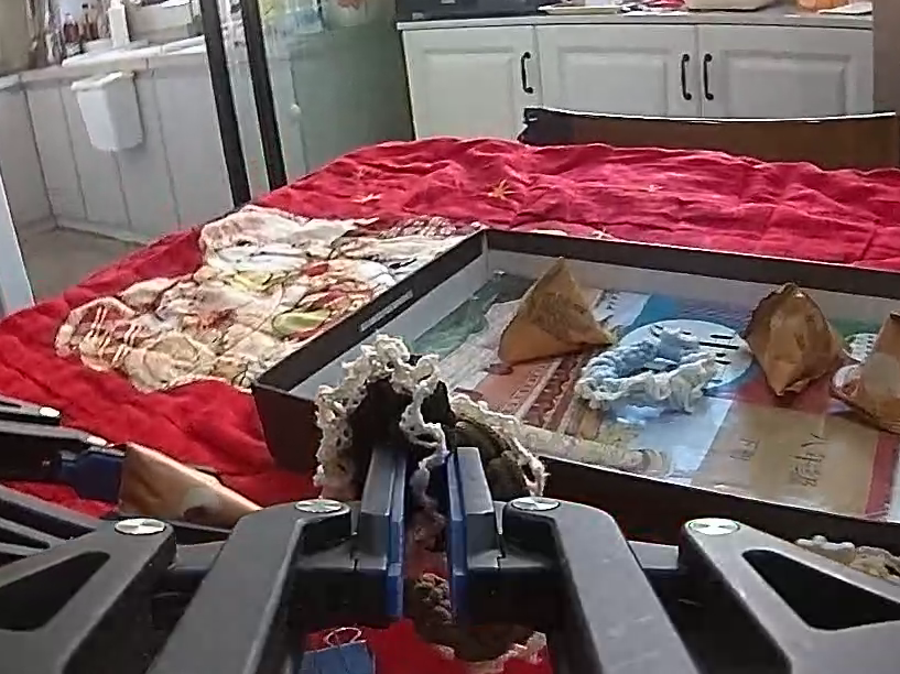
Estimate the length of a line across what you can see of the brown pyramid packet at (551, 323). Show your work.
Physical size ≈ 5.4 cm
Edges: (500, 356), (588, 300)
Size in pixels = √((588 − 500)² + (356 − 300)²) = 104 px
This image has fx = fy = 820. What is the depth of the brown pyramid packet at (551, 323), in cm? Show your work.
Distance from the camera = focal length × physical size / size in pixels = 820 × 5.4 / 104 = 42.6 cm
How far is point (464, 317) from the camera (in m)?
0.48
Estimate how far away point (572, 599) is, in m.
0.07
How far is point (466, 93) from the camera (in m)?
2.30
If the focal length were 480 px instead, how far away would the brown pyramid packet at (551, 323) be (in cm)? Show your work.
Distance from the camera = focal length × physical size / size in pixels = 480 × 5.4 / 104 = 24.9 cm
